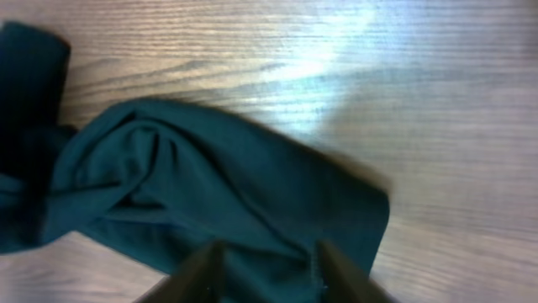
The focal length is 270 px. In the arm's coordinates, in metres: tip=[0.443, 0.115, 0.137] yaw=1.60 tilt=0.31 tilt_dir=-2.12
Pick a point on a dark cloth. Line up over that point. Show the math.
Dark cloth: at (172, 178)
Where the gripper would land: (311, 149)
Offset right in the image: about -0.123 m
Offset up in the image: about -0.031 m
Image right, in the arm's axes = (cos(yaw), sin(yaw)) = (cos(1.60), sin(1.60)) = (-0.029, 1.000)
Image up, in the arm's axes = (-sin(yaw), cos(yaw)) = (-1.000, -0.029)
Move = offset right * image right + offset up * image up = -0.123 * (-0.029, 1.000) + (-0.031) * (-1.000, -0.029) = (0.035, -0.122) m
Goal = tip + move = (0.443, 0.115) + (0.035, -0.122) = (0.478, -0.007) m
Distance to move = sqrt(0.035^2 + (-0.122)^2) = 0.127 m
Lined up already (within 0.02 m)? 0.127 >= 0.02, so no
